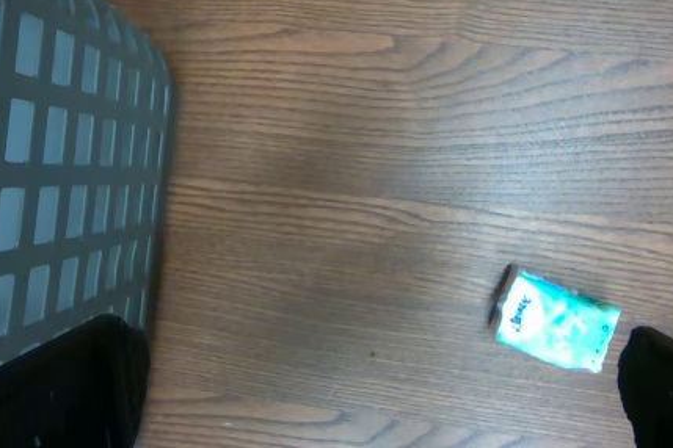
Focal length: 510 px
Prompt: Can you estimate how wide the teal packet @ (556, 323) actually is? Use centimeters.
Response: 5 centimeters

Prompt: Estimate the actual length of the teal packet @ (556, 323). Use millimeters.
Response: 77 millimeters

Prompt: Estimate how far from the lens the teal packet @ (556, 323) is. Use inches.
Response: 13 inches

